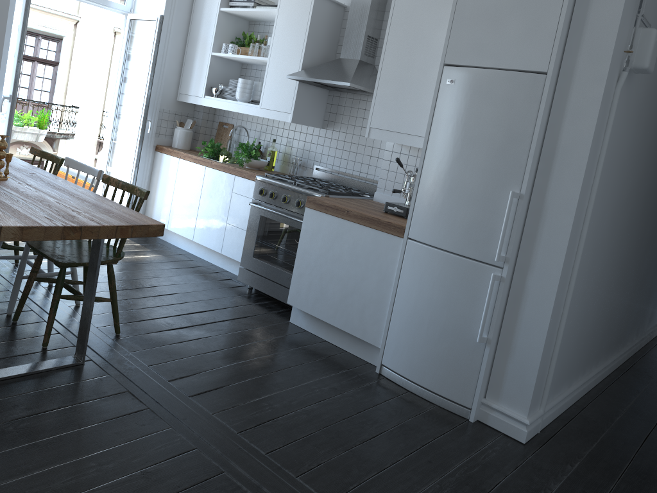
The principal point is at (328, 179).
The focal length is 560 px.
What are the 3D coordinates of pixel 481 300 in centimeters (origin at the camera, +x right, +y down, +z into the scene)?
(79, 62, 291)

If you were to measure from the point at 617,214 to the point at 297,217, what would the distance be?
6.73ft

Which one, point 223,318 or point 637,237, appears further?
point 637,237

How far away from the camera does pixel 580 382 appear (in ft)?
11.4

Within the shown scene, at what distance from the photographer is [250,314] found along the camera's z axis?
12.6 feet

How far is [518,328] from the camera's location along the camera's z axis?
2.86 m

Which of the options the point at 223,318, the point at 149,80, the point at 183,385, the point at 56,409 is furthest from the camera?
the point at 149,80

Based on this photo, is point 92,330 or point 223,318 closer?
point 92,330

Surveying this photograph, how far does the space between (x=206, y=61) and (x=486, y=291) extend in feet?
11.4

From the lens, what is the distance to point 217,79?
5.31m

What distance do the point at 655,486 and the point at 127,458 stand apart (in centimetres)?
236

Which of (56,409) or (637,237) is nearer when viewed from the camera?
(56,409)

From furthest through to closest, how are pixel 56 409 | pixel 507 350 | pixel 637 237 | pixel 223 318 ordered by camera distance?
1. pixel 637 237
2. pixel 223 318
3. pixel 507 350
4. pixel 56 409

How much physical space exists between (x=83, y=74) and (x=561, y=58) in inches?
490

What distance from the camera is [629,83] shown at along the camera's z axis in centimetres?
298

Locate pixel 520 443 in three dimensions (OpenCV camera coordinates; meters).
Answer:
(0.95, 1.31, 2.79)

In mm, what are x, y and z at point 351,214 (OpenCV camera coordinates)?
(140, 219, 3482)

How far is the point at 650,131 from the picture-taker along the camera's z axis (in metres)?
3.58

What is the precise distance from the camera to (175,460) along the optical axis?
2.13m

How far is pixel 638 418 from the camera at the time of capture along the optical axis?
3.38m

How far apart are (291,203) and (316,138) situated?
939 millimetres

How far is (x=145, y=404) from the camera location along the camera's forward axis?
8.12 feet

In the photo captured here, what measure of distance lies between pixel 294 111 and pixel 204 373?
2261 mm
